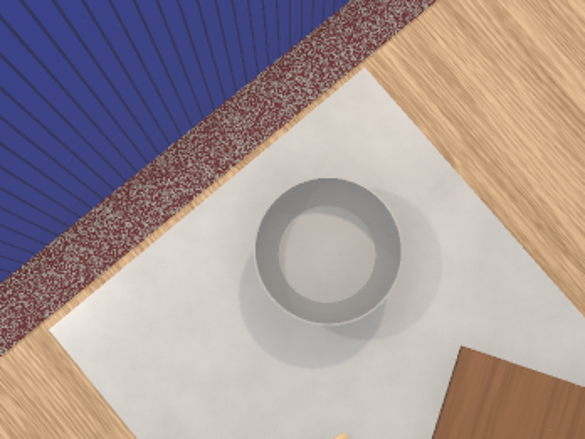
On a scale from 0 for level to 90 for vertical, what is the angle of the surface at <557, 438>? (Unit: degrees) Approximately 0°.
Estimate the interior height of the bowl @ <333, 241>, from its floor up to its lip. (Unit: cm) Approximately 3.0cm.
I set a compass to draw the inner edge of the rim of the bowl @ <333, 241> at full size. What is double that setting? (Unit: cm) Approximately 9.6cm.
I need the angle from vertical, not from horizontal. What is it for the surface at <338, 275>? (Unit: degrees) Approximately 90°.
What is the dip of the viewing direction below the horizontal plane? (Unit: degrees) Approximately 83°.
